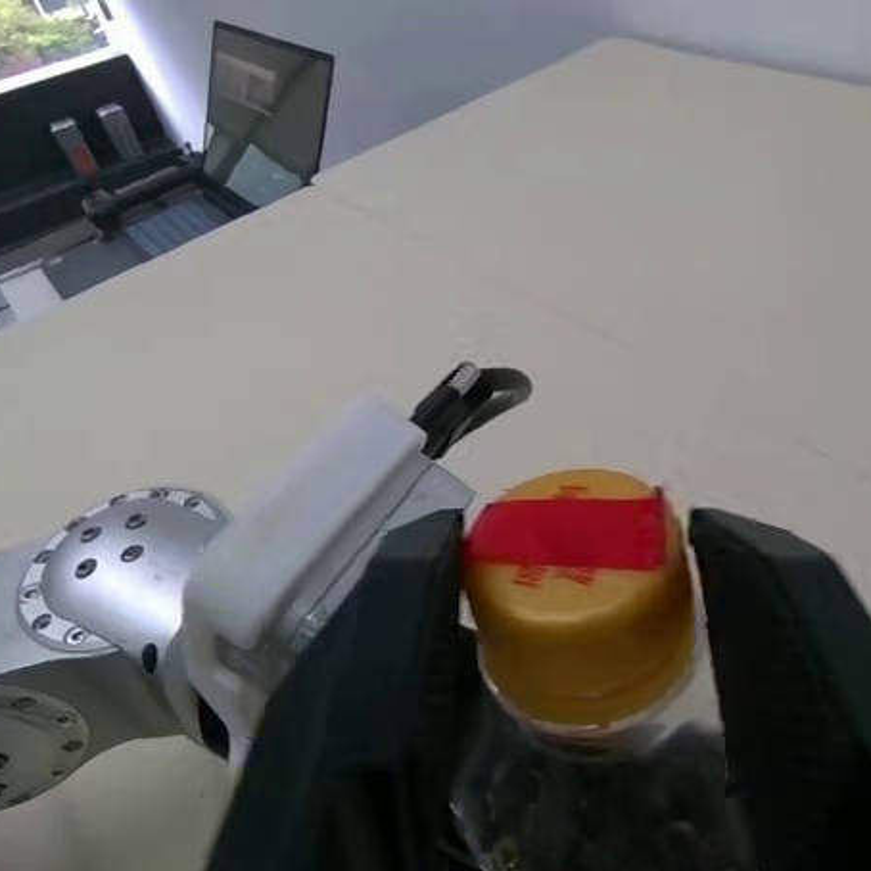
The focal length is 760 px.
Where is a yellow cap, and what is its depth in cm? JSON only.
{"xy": [582, 582], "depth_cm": 8.8}
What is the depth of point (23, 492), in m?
0.419
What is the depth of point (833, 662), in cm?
6.6
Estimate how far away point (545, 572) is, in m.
0.090
